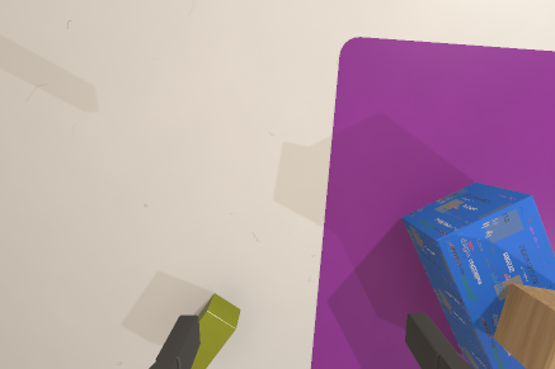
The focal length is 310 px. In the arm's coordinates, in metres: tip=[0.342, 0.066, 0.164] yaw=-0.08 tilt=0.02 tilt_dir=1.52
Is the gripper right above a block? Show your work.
Block: at (213, 332)
Spot straight below the gripper: (292, 242)
Error right in the image ≈ -0.064 m
Error up in the image ≈ -0.064 m
Image right, in the arm's axes = (cos(yaw), sin(yaw)) = (cos(-0.08), sin(-0.08)) = (0.997, -0.080)
Image up, in the arm's axes = (-sin(yaw), cos(yaw)) = (0.080, 0.997)
Move = error right × image right + error up × image up = -0.064 × (0.997, -0.080) + (-0.064) × (0.080, 0.997) = (-0.069, -0.059) m
New position = tip + move = (0.342, 0.066) + (-0.069, -0.059) = (0.273, 0.007) m
Distance to move = √((-0.069)² + (-0.059)²) = 0.091 m
Lined up (within 0.02 m)? 0.091 ≥ 0.02, so no
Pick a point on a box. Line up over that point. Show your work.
Box: at (481, 270)
Spot straight below the gripper: (292, 242)
Error right in the image ≈ 0.123 m
Error up in the image ≈ 0.000 m
Image right, in the arm's axes = (cos(yaw), sin(yaw)) = (cos(-0.08), sin(-0.08)) = (0.997, -0.080)
Image up, in the arm's axes = (-sin(yaw), cos(yaw)) = (0.080, 0.997)
Move = error right × image right + error up × image up = 0.123 × (0.997, -0.080) + 0.000 × (0.080, 0.997) = (0.123, -0.010) m
New position = tip + move = (0.342, 0.066) + (0.123, -0.010) = (0.465, 0.056) m
Distance to move = √(0.123² + (-0.010)²) = 0.123 m
Lined up before the move (within 0.02 m)? 0.123 ≥ 0.02, so no
